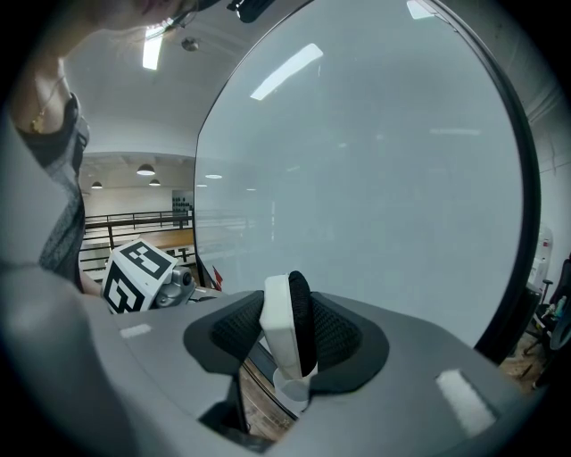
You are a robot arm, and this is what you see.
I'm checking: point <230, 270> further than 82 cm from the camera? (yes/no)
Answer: No
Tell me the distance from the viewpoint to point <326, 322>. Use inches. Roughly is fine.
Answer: Around 3 in
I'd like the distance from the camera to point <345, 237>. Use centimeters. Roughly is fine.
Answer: Around 14 cm
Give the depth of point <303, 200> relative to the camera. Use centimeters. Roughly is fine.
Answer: Around 17 cm
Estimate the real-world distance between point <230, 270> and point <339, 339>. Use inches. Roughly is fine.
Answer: Around 15 in
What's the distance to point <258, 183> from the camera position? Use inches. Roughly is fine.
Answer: Around 9 in
